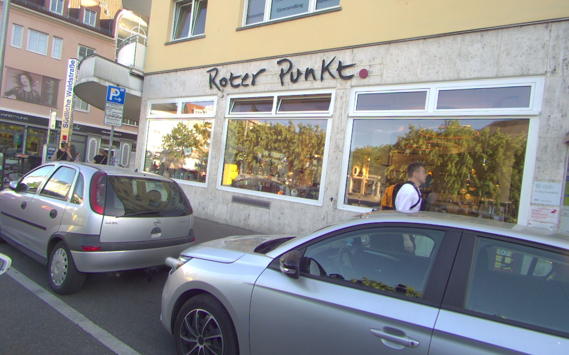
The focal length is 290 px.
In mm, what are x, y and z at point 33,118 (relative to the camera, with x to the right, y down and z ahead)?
(-18636, -4787, 21599)

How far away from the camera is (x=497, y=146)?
10.4 m

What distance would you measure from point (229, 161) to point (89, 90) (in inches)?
241

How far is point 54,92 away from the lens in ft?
73.2

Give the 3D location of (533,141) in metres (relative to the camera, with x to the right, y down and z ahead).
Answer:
(4.09, -0.69, 4.81)

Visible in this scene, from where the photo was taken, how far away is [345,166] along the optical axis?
643cm

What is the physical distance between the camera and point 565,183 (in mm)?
4557

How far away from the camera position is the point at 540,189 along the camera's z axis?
472cm

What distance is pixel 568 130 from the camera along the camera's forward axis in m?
4.55

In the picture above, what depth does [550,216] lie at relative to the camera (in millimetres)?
4649

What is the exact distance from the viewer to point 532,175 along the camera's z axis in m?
4.80

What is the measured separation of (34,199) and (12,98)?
80.3ft

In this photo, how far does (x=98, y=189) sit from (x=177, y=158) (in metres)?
8.17

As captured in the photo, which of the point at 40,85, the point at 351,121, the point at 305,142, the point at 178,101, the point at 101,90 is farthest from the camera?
the point at 40,85

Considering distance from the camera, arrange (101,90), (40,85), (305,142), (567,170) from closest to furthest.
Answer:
(567,170) < (101,90) < (305,142) < (40,85)

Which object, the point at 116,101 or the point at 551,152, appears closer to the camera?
the point at 551,152

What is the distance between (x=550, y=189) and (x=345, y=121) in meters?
3.66

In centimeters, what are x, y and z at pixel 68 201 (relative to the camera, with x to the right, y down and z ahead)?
(-249, 18, 335)

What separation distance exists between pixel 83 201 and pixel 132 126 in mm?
25187

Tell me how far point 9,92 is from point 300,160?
2267 cm

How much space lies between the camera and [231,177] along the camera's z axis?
28.4 ft

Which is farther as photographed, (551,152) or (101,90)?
(101,90)

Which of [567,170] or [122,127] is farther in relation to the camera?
[122,127]
